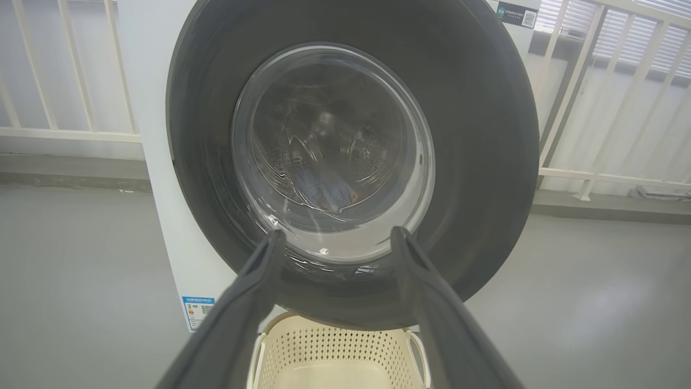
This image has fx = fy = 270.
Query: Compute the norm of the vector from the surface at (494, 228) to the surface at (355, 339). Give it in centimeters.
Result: 40.9 cm
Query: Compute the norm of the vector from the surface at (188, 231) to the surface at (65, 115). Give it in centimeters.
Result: 107.3 cm
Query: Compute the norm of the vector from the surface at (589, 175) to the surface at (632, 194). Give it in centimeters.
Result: 40.9 cm
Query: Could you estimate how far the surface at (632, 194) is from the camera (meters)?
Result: 1.469 m
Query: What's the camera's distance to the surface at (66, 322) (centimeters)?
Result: 55.9 cm
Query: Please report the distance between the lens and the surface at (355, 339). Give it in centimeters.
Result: 54.2 cm
